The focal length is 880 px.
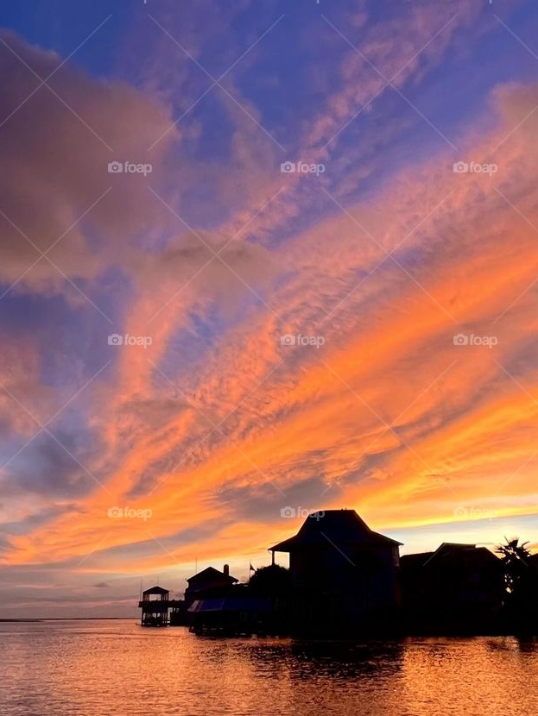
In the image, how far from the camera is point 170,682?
4952cm

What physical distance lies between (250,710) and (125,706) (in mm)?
6327

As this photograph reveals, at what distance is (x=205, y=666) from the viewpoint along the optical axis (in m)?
61.0

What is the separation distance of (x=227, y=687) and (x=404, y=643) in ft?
119

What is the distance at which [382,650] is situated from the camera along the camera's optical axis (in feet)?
218

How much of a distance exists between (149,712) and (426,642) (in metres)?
48.4

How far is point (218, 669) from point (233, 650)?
22466 millimetres

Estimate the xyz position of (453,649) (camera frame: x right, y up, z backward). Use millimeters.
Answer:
(14277, -22383, -69861)

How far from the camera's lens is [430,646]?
72.6 metres

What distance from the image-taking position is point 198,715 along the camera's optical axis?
1345 inches

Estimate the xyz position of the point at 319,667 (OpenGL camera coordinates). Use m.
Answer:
(2.97, -17.83, -52.64)

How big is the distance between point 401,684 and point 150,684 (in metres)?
14.4

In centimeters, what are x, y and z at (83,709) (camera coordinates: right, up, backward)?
(-748, -1416, -3710)

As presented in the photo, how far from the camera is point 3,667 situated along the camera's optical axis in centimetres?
6785

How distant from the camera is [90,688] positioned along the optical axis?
155 ft

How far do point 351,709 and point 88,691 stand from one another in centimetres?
1760

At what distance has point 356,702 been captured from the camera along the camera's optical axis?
3532cm

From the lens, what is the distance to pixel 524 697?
36.5 meters
